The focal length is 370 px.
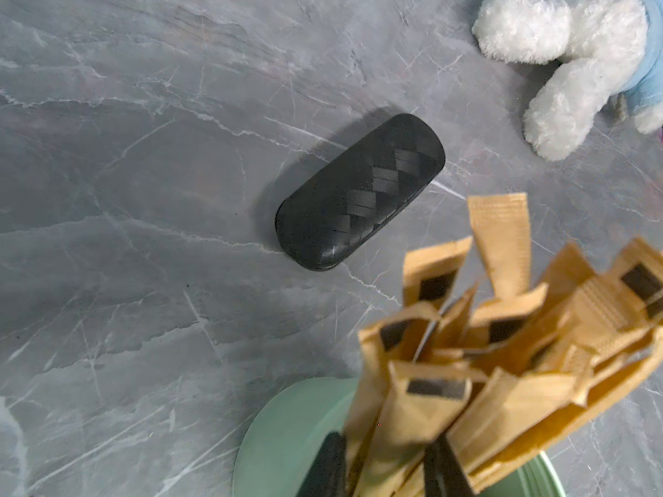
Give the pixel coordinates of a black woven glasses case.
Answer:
[360,191]

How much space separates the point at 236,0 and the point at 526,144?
0.32 meters

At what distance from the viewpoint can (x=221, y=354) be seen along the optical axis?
0.831ft

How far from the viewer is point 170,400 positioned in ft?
0.79

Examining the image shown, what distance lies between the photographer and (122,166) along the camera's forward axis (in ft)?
0.88

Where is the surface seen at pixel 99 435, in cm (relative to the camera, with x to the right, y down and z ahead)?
(-12.2, 9.4, 22.8)

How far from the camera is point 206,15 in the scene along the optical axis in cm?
31.8

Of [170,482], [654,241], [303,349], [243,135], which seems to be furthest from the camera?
[654,241]

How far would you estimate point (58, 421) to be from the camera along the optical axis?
226mm

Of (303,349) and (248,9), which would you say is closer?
(303,349)

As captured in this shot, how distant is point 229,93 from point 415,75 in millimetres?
182

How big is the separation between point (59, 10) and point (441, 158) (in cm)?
29.0

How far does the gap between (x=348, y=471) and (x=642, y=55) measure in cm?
49.1

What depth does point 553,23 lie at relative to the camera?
0.36m

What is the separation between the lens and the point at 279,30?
334mm

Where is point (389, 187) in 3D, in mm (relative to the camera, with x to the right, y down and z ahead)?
(45, -43, 275)

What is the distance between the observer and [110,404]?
233 millimetres
